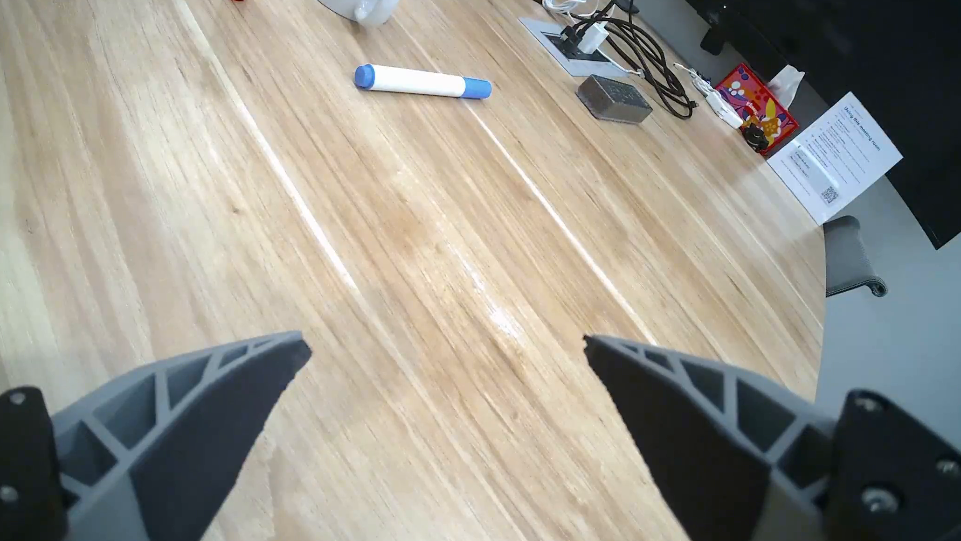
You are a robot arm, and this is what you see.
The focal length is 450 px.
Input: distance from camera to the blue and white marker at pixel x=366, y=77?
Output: 318 millimetres.
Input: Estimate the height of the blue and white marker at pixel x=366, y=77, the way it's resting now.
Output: 16 millimetres.
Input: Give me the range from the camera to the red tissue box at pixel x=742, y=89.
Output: 1116 millimetres.
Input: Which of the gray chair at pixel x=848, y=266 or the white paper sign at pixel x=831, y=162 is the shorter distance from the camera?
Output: The gray chair.
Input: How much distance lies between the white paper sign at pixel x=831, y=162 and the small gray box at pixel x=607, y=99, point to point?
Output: 910 millimetres.
